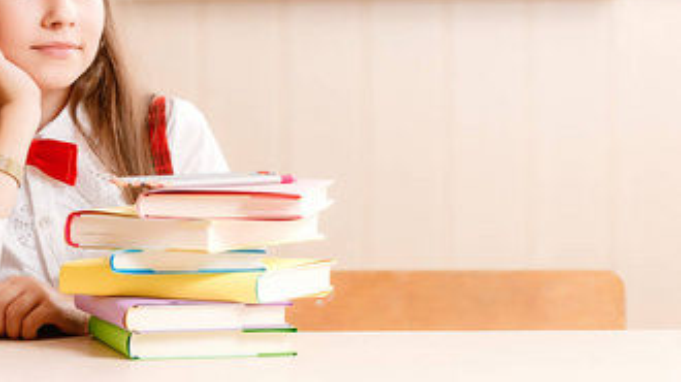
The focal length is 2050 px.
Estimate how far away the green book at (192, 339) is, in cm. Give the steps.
Edges: (92, 337), (295, 347)
True span ~ 19.1 cm
Span in the image = sqrt((295 - 92)**2 + (347 - 337)**2) = 203 px
Distance from the camera = focal length * true span / span in the image = 2050 * 19.1 / 203 = 192.9 cm
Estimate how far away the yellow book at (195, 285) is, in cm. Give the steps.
Edges: (59, 279), (331, 282)
True span ~ 26.0 cm
Span in the image = sqrt((331 - 59)**2 + (282 - 279)**2) = 272 px
Distance from the camera = focal length * true span / span in the image = 2050 * 26.0 / 272 = 196.0 cm
